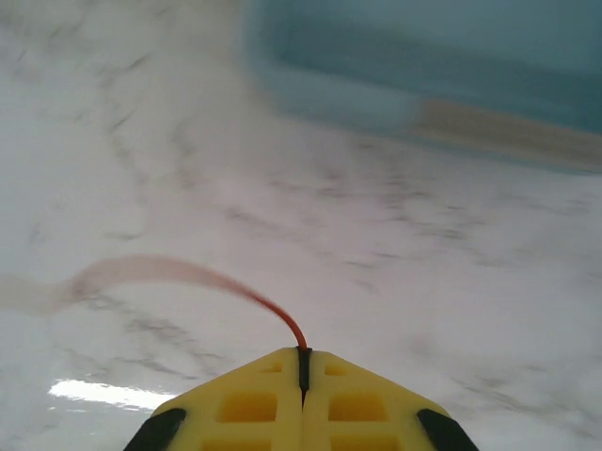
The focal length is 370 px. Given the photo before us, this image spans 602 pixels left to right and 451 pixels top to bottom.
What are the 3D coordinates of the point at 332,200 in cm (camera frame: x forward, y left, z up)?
(21.4, -1.8, 1.6)

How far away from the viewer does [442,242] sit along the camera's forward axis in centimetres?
21.8

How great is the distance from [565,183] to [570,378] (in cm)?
11.9

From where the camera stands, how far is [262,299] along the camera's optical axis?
0.214 m

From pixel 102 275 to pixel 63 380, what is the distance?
0.064 m

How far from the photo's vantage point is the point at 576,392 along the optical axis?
8.87 inches

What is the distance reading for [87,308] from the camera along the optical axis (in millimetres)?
209

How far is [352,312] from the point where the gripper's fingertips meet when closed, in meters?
0.128

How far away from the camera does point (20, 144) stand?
20.4cm

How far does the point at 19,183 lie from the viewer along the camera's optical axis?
0.673 feet

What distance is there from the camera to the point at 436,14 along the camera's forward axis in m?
0.210

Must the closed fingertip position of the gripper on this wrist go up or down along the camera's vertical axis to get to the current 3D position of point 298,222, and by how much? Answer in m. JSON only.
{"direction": "up", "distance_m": 0.039}

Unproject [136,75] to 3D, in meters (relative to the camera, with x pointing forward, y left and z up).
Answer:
(0.207, 0.092, 0.086)

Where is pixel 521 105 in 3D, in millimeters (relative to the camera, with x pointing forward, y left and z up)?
(217, -130, 72)

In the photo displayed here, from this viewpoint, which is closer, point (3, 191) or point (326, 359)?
point (326, 359)

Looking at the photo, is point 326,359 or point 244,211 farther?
point 244,211

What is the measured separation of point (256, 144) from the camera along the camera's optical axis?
8.31 inches

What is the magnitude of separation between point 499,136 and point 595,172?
6.4cm

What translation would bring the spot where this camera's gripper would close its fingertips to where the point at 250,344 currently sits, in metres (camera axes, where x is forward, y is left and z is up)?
(0.121, 0.030, -0.032)

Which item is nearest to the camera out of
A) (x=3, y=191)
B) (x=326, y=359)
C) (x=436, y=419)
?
(x=436, y=419)

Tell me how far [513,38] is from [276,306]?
208 mm

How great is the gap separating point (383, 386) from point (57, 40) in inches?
9.51

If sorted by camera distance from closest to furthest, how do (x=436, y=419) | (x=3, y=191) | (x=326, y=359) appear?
(x=436, y=419) → (x=326, y=359) → (x=3, y=191)

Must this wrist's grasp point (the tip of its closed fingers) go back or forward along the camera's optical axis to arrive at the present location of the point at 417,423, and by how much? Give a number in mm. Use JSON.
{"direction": "back", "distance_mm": 33}

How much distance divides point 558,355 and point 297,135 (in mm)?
206

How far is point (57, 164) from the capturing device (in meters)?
0.206

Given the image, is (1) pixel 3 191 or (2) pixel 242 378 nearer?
(2) pixel 242 378
